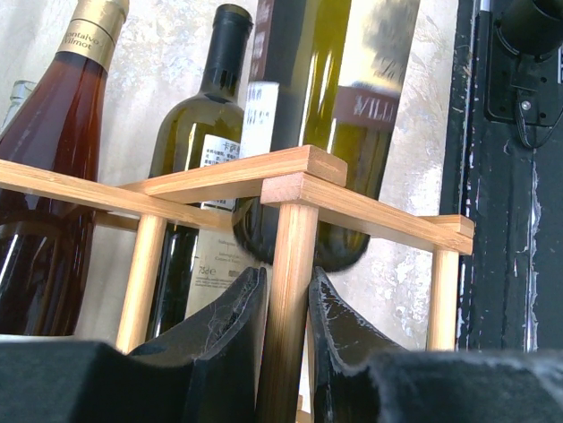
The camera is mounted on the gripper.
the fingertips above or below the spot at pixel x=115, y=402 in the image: above
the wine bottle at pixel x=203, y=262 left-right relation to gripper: left
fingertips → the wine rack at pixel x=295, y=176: 0.045 m
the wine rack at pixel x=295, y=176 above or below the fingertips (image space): above
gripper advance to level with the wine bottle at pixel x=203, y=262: 0.051 m
